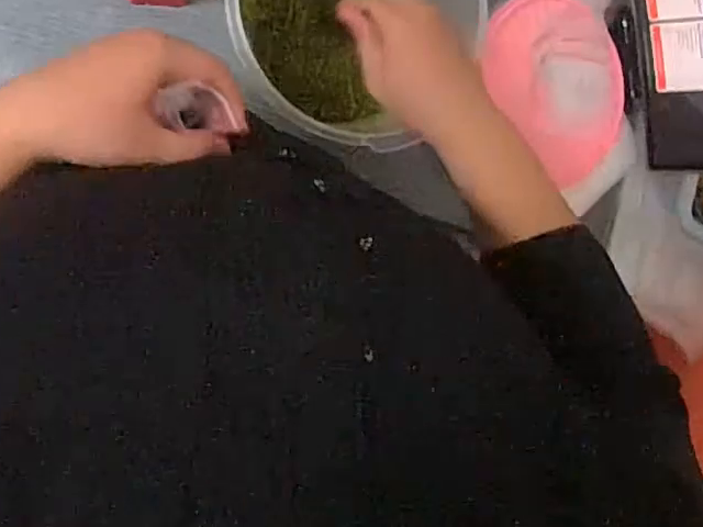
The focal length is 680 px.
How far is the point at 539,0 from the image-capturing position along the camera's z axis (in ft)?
2.233

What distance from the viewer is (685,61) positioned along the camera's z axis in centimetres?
69.3

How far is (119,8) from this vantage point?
24.02 inches

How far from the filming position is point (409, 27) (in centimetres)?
46.0

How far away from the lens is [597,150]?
75.3 cm

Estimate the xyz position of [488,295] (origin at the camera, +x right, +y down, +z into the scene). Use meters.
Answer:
(0.090, 0.022, 0.438)

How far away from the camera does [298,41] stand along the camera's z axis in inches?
22.19

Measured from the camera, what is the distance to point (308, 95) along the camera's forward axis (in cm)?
57.9

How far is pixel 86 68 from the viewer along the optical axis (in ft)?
1.065

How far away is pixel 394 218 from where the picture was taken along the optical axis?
0.393 meters

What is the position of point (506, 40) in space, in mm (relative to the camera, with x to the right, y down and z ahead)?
(173, -223, 676)

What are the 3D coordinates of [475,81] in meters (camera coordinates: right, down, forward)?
(0.094, -0.126, 0.473)
